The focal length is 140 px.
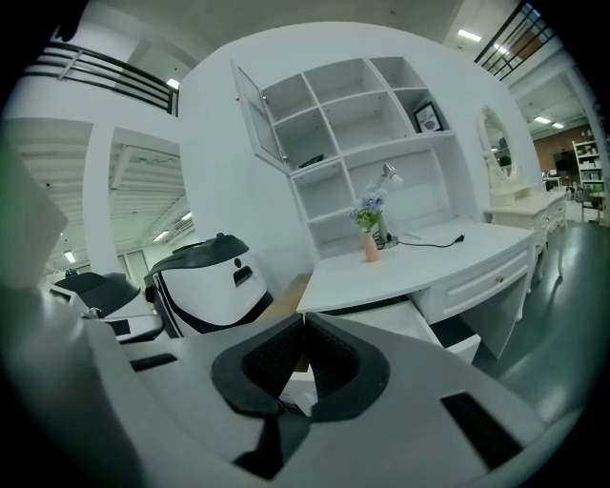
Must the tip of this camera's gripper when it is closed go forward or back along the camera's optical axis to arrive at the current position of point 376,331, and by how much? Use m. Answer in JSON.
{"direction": "back", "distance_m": 0.036}

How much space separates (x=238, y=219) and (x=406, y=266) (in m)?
1.132

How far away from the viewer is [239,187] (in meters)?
1.033

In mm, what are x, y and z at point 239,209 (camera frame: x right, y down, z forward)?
(-525, -273, 1068)

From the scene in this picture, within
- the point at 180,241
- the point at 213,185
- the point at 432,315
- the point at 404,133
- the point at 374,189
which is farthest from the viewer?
the point at 180,241

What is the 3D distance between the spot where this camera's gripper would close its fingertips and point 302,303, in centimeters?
36.3

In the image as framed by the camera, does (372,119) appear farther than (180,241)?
No

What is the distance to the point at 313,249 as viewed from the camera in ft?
2.433

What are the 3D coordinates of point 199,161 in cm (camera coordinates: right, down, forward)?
(-101.6, -78.5, 108.3)

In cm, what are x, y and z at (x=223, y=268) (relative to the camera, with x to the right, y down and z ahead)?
(-38.4, 11.6, 61.3)

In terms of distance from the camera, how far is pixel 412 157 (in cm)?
71.3

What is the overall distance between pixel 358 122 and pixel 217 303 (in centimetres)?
128.5

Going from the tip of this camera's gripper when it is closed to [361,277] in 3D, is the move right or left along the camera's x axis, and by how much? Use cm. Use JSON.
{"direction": "right", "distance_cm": 20.2}

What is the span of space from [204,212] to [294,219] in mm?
894

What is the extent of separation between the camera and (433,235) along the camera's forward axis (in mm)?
589

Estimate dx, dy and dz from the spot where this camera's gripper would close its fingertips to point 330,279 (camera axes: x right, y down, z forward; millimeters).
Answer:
(103, 90, 447)

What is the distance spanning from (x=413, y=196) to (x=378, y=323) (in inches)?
30.90

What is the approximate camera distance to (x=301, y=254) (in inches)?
39.87

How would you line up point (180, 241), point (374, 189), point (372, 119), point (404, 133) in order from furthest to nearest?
point (180, 241), point (372, 119), point (404, 133), point (374, 189)

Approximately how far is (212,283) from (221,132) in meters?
1.273

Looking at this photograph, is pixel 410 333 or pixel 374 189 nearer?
pixel 410 333

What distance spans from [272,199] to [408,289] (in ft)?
3.104

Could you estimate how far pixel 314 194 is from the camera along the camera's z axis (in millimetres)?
892

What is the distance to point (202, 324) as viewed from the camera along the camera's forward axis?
50.0 centimetres

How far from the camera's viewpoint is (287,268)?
3.487ft

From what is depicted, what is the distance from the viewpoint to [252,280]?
77.8 centimetres

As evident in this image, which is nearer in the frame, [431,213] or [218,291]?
[218,291]
